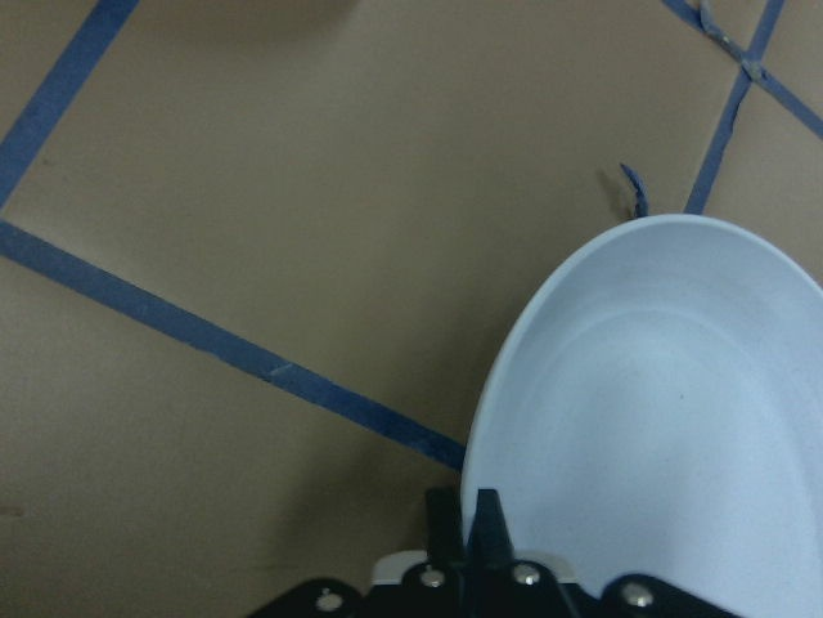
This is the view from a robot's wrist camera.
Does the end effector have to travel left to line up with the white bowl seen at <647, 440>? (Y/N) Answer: N
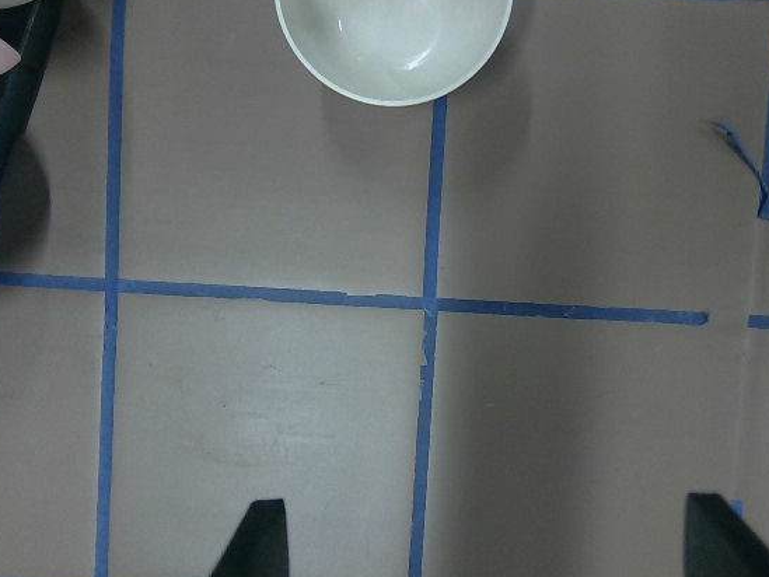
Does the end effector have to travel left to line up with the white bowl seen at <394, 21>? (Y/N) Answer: Y
